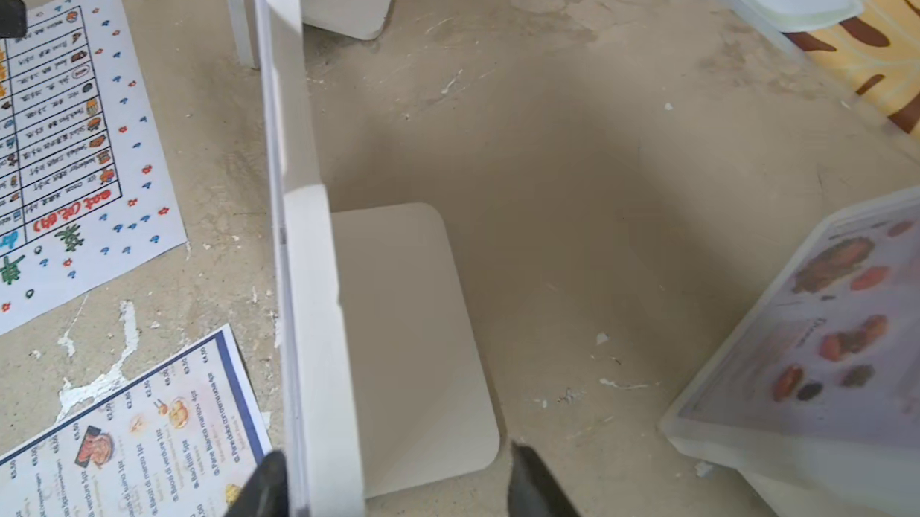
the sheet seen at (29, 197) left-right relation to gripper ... Left.
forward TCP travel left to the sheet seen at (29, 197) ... 26.7 centimetres.
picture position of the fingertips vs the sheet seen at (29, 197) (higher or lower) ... Lower.
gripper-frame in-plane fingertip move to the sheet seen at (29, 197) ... Left by 27.7 centimetres, down by 8.3 centimetres.
